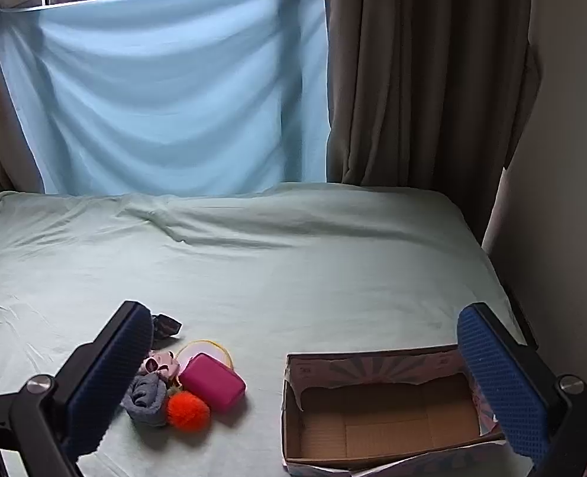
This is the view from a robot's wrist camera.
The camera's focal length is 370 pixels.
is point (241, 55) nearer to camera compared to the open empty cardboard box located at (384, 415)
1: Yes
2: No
2
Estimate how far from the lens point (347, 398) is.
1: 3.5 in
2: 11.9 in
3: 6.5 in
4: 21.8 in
4
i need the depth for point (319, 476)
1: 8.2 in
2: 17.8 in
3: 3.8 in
2
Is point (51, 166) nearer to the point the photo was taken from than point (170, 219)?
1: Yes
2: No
2
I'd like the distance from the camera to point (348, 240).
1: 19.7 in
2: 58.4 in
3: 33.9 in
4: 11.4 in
3
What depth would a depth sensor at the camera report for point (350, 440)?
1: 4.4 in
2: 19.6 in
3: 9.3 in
2
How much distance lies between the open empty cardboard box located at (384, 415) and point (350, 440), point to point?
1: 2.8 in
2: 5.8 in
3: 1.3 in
1
